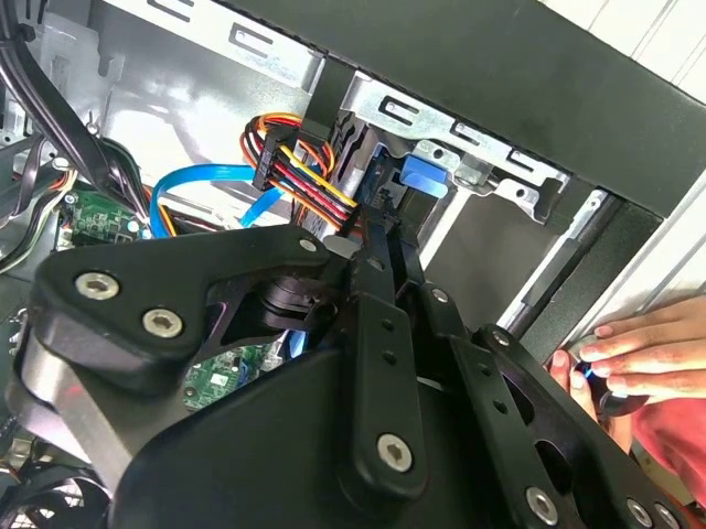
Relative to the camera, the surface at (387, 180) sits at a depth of 16.1 centimeters.
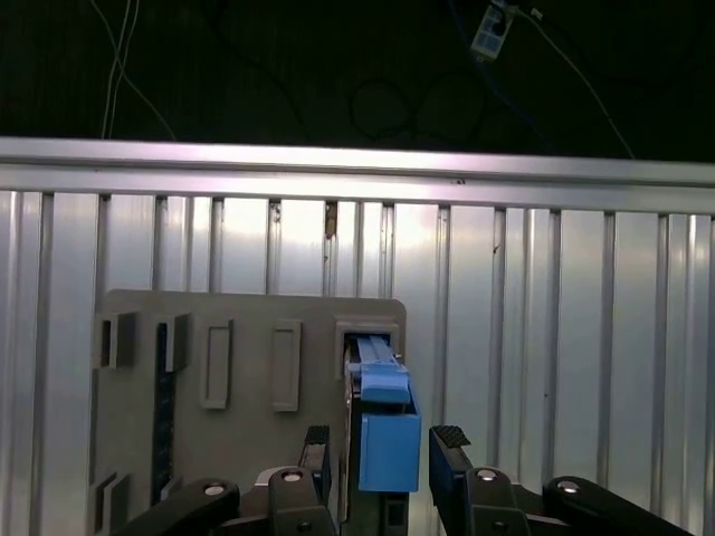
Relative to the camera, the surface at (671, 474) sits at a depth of 31.6 centimeters.
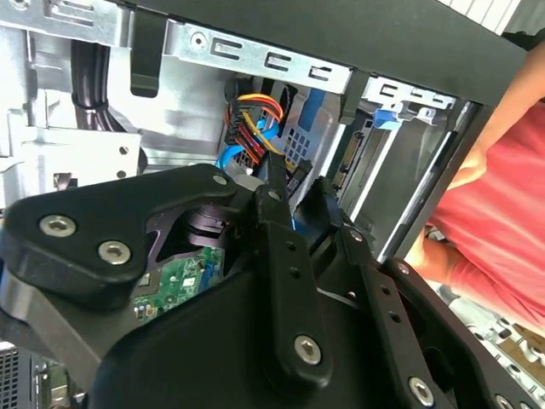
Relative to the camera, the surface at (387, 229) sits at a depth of 26.9 centimeters.
